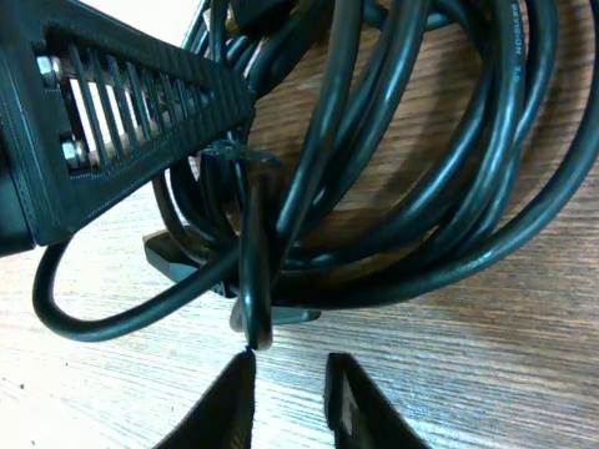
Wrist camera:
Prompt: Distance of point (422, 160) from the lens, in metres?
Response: 0.118 metres.

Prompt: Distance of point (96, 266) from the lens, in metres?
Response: 0.220 metres.

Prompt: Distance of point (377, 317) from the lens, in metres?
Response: 0.126 metres.

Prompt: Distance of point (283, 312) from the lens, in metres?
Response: 0.130 metres.

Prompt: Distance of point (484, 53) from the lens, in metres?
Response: 0.101 metres.

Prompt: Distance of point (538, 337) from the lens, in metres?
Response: 0.101 metres.

